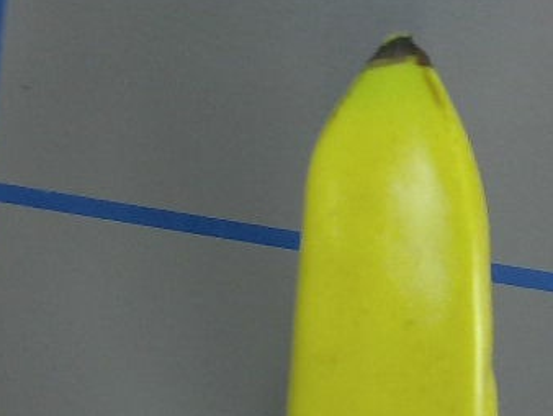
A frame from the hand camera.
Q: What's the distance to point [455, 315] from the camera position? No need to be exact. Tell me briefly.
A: Point [455, 315] sits about 13 centimeters away.
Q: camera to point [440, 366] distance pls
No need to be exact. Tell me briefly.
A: It's 12 centimeters away.
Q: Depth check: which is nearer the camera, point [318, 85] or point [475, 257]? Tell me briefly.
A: It looks like point [475, 257] is nearer.
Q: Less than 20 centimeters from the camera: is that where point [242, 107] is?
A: no
